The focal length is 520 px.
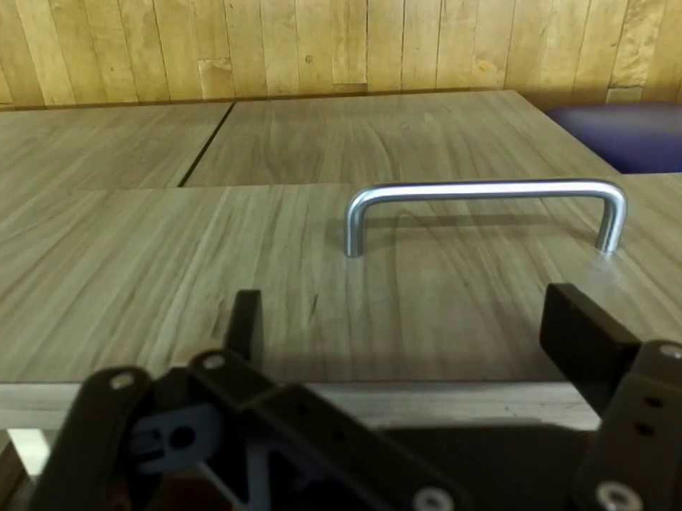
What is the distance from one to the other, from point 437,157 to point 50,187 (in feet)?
1.321

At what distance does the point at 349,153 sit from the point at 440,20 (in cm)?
39.4

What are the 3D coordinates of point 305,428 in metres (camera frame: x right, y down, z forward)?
(-0.006, 0.029, 0.088)

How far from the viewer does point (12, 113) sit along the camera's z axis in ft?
2.585

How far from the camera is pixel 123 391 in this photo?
0.101 meters

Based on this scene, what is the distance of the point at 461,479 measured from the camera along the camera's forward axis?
8.6 centimetres

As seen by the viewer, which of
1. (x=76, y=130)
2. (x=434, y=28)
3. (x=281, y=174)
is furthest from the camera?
(x=434, y=28)

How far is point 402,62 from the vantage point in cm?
86.1

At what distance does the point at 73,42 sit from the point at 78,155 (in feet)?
1.235

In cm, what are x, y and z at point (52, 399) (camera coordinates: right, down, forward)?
(-9.3, 4.7, 16.1)

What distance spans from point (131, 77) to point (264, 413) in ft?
3.019

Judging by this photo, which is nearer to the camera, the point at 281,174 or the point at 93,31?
the point at 281,174

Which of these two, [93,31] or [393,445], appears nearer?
[393,445]

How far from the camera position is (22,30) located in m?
0.841

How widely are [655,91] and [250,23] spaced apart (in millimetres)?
665

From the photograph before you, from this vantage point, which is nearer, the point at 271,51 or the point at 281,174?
the point at 281,174

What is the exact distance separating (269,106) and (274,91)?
0.131 m

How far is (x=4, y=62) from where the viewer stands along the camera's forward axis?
86.2cm

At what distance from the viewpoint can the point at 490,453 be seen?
9.2 centimetres

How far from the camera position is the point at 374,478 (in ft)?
0.245

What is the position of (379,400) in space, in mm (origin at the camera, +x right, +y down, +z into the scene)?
(12, 45, 162)

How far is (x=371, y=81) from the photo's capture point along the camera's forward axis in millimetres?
874

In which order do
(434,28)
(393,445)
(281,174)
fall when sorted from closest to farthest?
1. (393,445)
2. (281,174)
3. (434,28)
